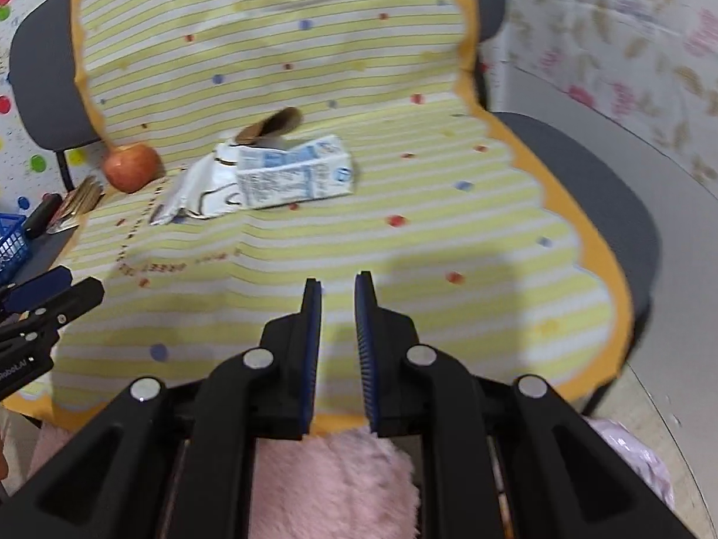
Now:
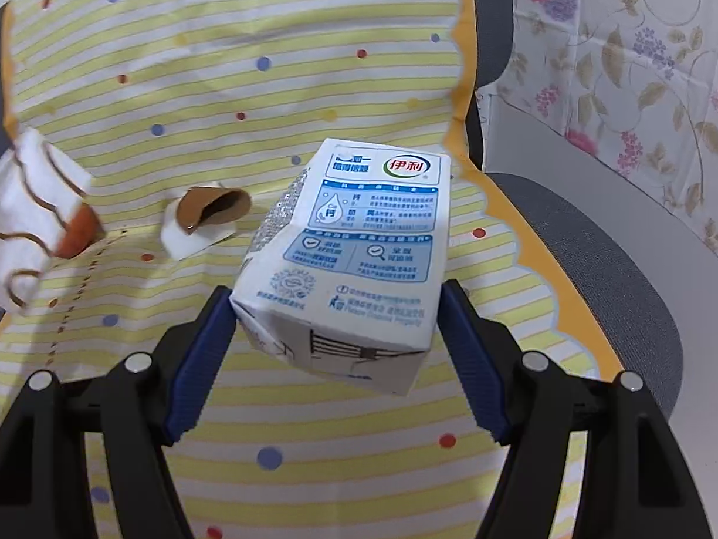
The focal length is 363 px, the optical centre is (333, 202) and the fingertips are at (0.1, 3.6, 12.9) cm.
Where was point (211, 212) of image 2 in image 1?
[269, 130]
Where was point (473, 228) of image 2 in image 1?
[476, 145]
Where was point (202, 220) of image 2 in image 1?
[262, 135]
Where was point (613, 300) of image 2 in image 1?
[590, 190]
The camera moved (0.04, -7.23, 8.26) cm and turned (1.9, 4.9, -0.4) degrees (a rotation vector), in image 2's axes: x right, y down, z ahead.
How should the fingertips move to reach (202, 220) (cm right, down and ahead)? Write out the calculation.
Match in image 1: (262, 135)
Lens distortion: small
Corrected for the turn = (262, 135) rotated by (-1.9, -4.9, 0.4) degrees = (230, 146)
Disparity in y = 146 - 220 = -74 px
Pixels from centre = 146 - 202 = -56 px
Depth = (focal length × move down - pixels from centre × move ahead) / disparity = (363 × (-7.23) - (-56) × 8.26) / (-74) = (-2624.49 - (-462.56)) / (-74) = -2161.93 / (-74) = 29.2 cm
Right of the camera ≈ -11.1 cm
Down from the camera ≈ 1.5 cm
Offset = (right, down, depth) - fingertips = (-11.1, 1.5, 29.2) - (0.1, 3.6, 12.9) = (-11.2, -2.1, 16.3) cm
If I closed now, would that point be between the fingertips? no
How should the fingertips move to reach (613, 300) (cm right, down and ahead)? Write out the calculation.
Match in image 1: (590, 190)
Lens distortion: too large to triangulate
Depth ≈ 20.5 cm
Right of the camera ≈ 21.0 cm
Down from the camera ≈ 7.4 cm
Offset = (right, down, depth) - fingertips = (21.0, 7.4, 20.5) - (0.1, 3.6, 12.9) = (20.9, 3.8, 7.6) cm
If I closed now, would that point be between the fingertips? no
